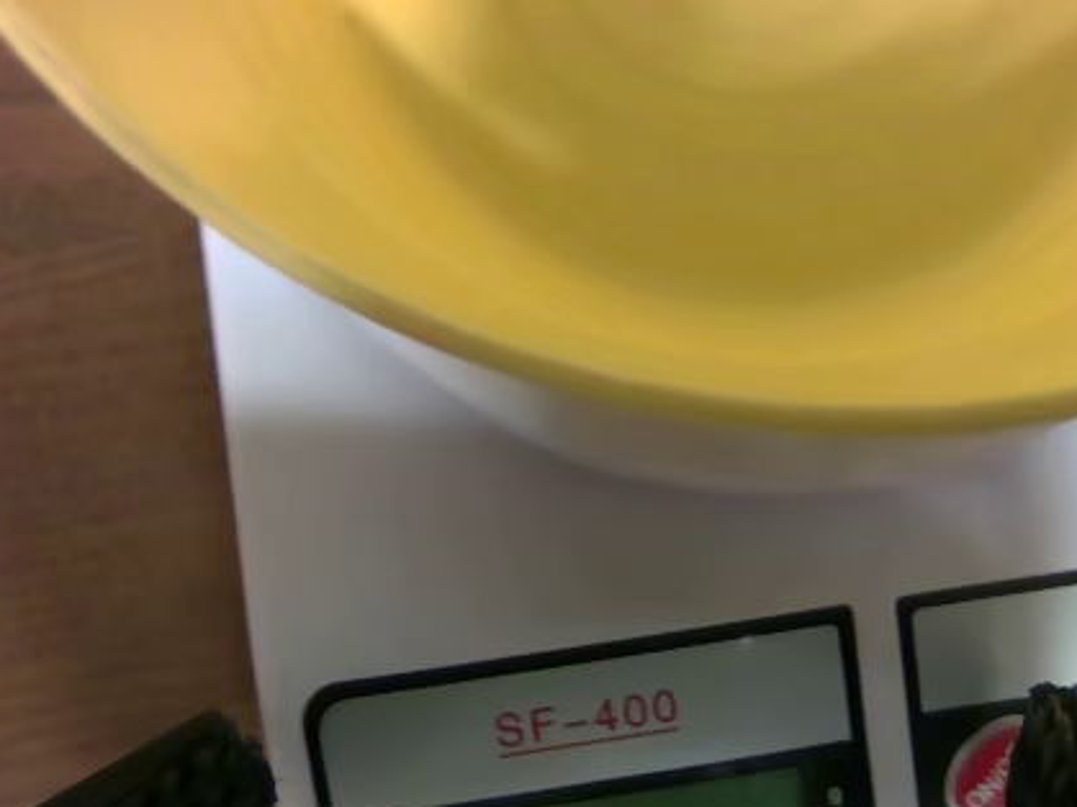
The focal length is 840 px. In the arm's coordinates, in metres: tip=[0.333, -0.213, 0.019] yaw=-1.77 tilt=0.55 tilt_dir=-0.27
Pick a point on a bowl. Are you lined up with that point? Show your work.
Bowl: pixel (787, 209)
Spot straight below the gripper: (626, 743)
Gap right in the image: about 0.015 m
Gap up in the image: about 0.059 m
Image right, in the arm's axes = (cos(yaw), sin(yaw)) = (cos(-1.77), sin(-1.77)) = (-0.198, -0.980)
Image up, in the arm's axes = (-sin(yaw), cos(yaw)) = (0.980, -0.198)
Move = gap right * image right + gap up * image up = 0.015 * (-0.198, -0.980) + 0.059 * (0.980, -0.198) = (0.055, -0.026) m
New position = tip + move = (0.333, -0.213) + (0.055, -0.026) = (0.388, -0.239) m
Length of the move = sqrt(0.055^2 + (-0.026)^2) = 0.061 m
Lined up (within 0.02 m)? 0.061 >= 0.02, so no
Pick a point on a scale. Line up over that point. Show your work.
Scale: pixel (579, 556)
Spot straight below the gripper: (626, 743)
Gap right in the image: about -0.007 m
Gap up in the image: about 0.023 m
Image right, in the arm's axes = (cos(yaw), sin(yaw)) = (cos(-1.77), sin(-1.77)) = (-0.198, -0.980)
Image up, in the arm's axes = (-sin(yaw), cos(yaw)) = (0.980, -0.198)
Move = gap right * image right + gap up * image up = -0.007 * (-0.198, -0.980) + 0.023 * (0.980, -0.198) = (0.024, 0.002) m
New position = tip + move = (0.333, -0.213) + (0.024, 0.002) = (0.357, -0.211) m
Length of the move = sqrt(0.024^2 + 0.002^2) = 0.024 m
Lined up before moving (within 0.02 m)? 0.024 >= 0.02, so no
